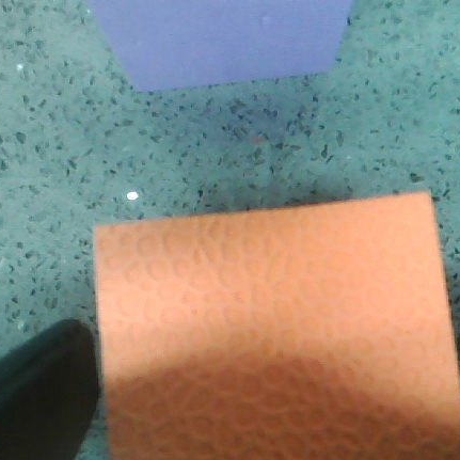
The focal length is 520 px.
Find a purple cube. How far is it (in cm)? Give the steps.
Pixel: (170, 43)
Edge pixels: (112, 45), (337, 45)
Size in pixels = 337 - 112 = 225 px
Real size: about 6.0 cm
Distance = focal length * real size / size in pixels = 520 * 6.0 / 225 = 13.9 cm
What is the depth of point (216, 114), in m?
0.158
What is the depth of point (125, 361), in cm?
8.7
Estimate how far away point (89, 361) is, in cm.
9.9
